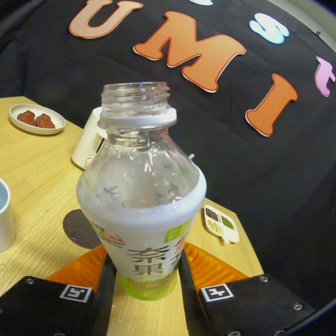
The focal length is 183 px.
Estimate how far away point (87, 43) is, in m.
0.558
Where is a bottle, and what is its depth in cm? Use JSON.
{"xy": [142, 200], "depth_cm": 6.7}
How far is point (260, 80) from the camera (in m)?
0.514
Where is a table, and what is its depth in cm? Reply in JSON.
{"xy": [19, 172], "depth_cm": 31.7}
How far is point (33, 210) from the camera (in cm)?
26.4
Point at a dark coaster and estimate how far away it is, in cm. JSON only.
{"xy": [79, 230], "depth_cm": 28.4}
